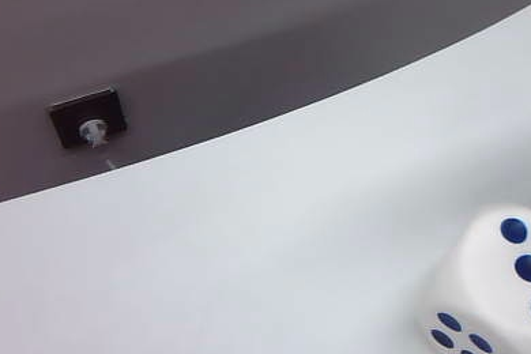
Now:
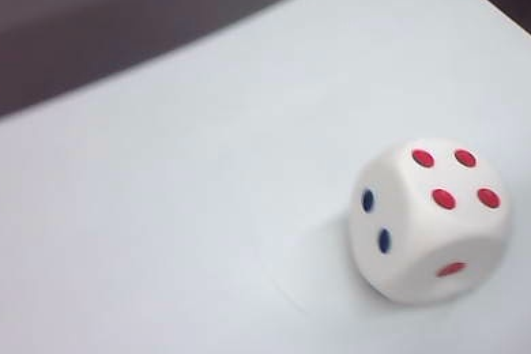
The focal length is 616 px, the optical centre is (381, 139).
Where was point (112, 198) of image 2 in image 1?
[306, 215]
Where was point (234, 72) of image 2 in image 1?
[420, 105]
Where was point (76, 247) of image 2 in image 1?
[274, 258]
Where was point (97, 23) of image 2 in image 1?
[289, 49]
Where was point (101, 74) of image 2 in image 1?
[287, 94]
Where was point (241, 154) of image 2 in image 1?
[423, 185]
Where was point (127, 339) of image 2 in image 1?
[312, 352]
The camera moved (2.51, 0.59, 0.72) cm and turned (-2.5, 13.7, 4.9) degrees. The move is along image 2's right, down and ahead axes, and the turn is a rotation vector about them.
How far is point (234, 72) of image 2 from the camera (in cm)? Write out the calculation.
Same point in image 1: (420, 105)
Lens distortion: small
With the camera's turn undone = (420, 105) rotated by (2.5, -13.7, -4.9) degrees = (267, 80)
Shift in x = 267 - 234 = 33 px
Pixels from centre = 267 - 381 = -114 px
Depth = (focal length * move right - pixels from centre * move ahead) / shift = (616 * 2.51 - (-114) * 0.72) / 33 = (1546.16 - (-82.08)) / 33 = 1628.24 / 33 = 49.3 cm
